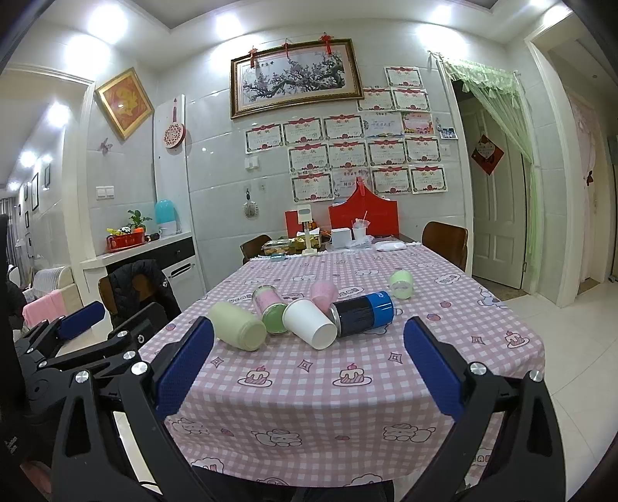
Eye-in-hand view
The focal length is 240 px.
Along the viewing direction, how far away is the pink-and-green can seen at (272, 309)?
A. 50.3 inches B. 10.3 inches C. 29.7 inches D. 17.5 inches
D. 17.5 inches
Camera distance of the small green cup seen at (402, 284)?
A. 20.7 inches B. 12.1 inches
A. 20.7 inches
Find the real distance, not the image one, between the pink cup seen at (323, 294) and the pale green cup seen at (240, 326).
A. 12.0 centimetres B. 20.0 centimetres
B. 20.0 centimetres
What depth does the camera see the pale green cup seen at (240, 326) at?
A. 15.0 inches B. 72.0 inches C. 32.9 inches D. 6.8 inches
A. 15.0 inches
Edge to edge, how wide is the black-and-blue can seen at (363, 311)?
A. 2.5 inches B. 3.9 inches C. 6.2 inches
A. 2.5 inches
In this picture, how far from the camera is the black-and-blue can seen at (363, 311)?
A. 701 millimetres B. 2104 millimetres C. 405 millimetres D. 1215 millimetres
C. 405 millimetres
